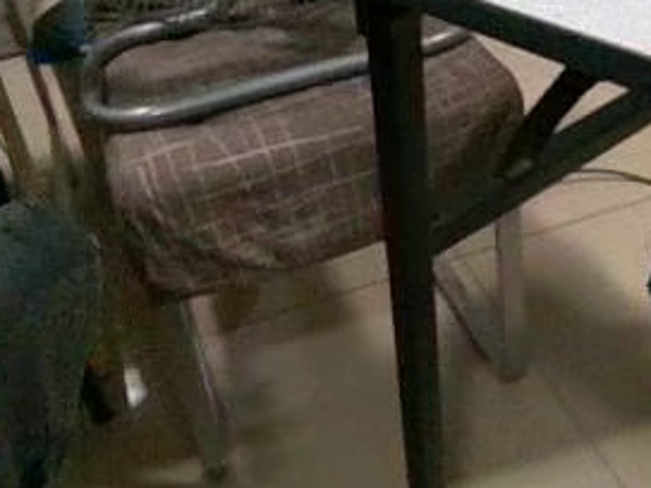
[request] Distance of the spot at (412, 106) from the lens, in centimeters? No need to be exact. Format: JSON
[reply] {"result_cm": 58}
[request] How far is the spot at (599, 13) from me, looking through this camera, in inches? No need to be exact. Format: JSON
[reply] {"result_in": 13}
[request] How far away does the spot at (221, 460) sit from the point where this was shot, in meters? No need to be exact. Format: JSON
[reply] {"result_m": 1.03}
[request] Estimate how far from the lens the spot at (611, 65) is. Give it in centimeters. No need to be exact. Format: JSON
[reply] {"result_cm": 32}
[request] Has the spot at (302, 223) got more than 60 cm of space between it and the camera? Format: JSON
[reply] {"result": true}
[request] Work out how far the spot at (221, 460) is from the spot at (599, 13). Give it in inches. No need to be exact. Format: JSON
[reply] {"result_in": 31}
